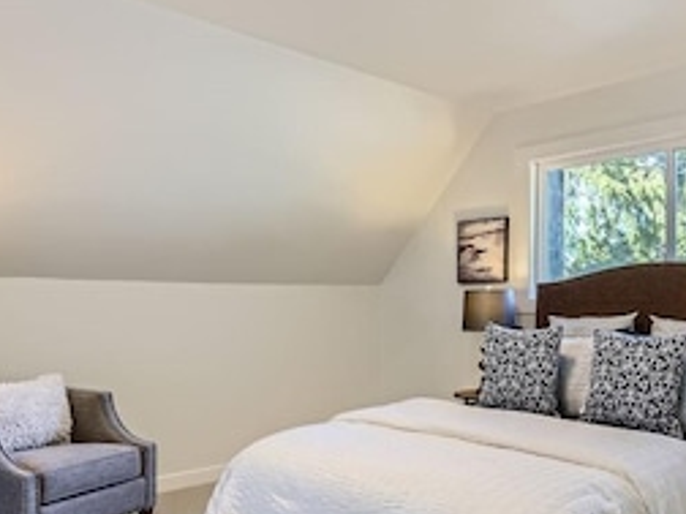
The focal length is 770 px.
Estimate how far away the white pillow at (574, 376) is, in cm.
348.4
